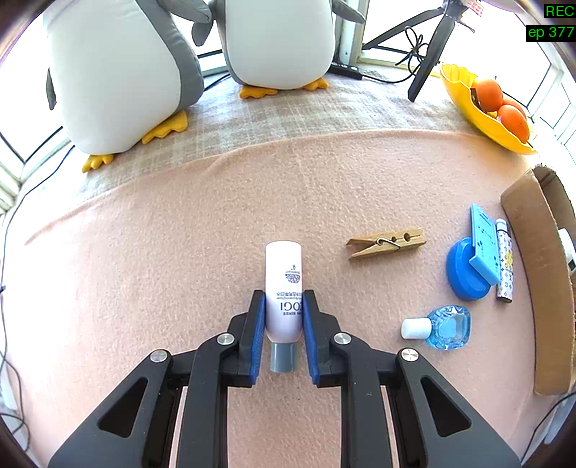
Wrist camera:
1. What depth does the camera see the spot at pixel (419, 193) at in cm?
Approximately 15.7 centimetres.
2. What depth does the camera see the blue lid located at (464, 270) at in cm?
Approximately 11.8 centimetres.
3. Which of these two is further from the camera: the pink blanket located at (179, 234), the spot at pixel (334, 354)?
The pink blanket located at (179, 234).
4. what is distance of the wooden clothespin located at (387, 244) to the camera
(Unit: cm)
Approximately 13.0 centimetres.
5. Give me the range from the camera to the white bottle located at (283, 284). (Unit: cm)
Approximately 11.2 centimetres.
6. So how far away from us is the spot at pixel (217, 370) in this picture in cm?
Approximately 6.1 centimetres.
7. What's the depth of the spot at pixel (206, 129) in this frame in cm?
Approximately 19.0 centimetres.
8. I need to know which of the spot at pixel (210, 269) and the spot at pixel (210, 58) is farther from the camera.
The spot at pixel (210, 58).
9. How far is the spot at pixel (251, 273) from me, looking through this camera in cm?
Approximately 13.6 centimetres.
